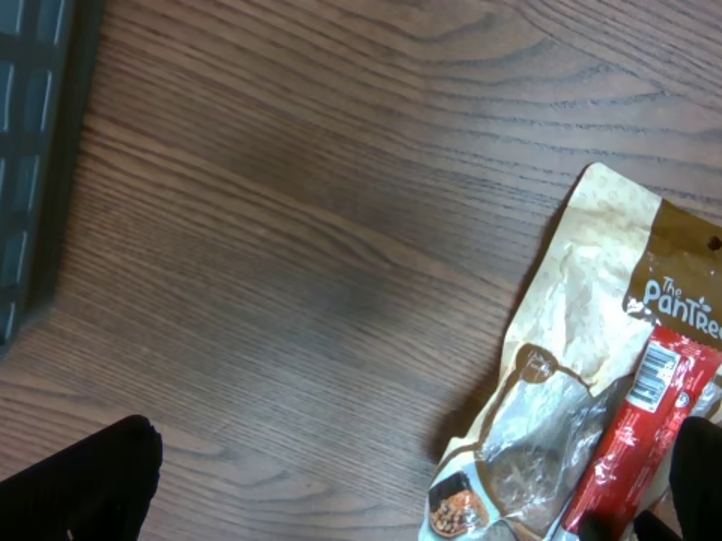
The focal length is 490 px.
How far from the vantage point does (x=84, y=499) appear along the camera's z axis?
0.077 m

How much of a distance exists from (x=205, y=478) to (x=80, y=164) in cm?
19.9

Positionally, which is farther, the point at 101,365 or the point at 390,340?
the point at 101,365

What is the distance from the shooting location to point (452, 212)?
0.840ft

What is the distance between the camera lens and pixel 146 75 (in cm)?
25.8

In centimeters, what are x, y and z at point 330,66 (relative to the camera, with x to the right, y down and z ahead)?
(-1.5, -10.2, 24.6)

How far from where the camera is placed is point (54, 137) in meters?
0.246

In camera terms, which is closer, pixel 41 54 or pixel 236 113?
pixel 41 54

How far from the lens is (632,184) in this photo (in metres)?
0.240

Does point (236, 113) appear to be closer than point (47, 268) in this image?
Yes

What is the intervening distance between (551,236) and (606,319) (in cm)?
5.1

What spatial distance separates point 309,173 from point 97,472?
0.199 meters

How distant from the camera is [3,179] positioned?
0.213 m

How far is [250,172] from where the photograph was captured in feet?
0.866

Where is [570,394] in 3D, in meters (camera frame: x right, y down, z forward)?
(0.113, 0.067, 0.253)

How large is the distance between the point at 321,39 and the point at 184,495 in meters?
0.285

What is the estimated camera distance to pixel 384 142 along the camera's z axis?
0.825 ft

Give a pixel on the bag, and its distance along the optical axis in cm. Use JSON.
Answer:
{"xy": [585, 301], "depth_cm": 23.7}
